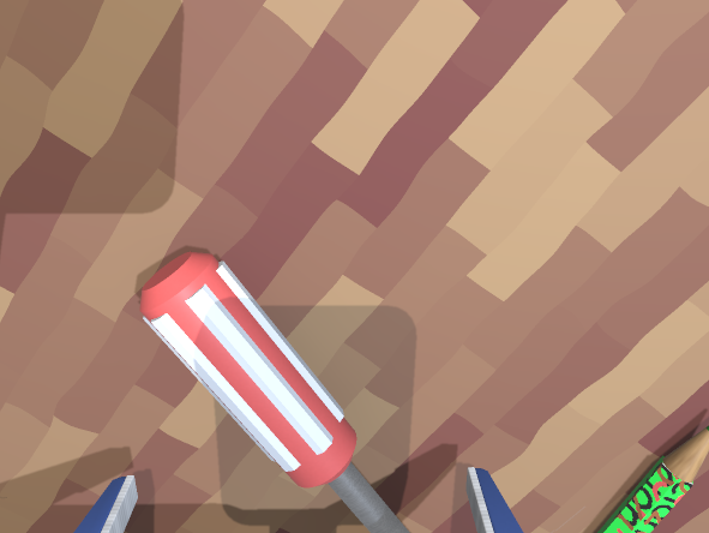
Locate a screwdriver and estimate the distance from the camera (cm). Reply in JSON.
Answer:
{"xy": [264, 384], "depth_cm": 12.4}

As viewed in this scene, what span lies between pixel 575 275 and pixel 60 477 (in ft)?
0.455

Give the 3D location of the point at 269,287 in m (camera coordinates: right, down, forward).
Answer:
(-0.019, 0.005, 0.135)

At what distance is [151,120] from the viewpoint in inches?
4.73

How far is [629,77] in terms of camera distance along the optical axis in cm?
11.6

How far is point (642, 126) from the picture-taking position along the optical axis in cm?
12.0

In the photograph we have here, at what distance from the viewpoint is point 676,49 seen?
11.4 cm

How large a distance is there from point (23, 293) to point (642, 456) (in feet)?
0.512

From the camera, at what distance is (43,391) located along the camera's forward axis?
0.484 ft

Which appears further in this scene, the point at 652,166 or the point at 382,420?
the point at 382,420

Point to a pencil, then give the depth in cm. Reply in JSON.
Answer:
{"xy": [653, 497], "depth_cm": 15.1}

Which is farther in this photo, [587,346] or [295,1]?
[587,346]

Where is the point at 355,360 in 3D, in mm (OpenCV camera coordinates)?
(0, 22, 144)

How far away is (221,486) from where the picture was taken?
0.525 feet

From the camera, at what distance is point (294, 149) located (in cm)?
12.2

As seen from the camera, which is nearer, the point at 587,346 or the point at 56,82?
the point at 56,82

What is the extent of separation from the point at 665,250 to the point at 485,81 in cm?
5.6

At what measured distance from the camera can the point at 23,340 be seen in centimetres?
14.1

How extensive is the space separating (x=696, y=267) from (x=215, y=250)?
10.6 centimetres
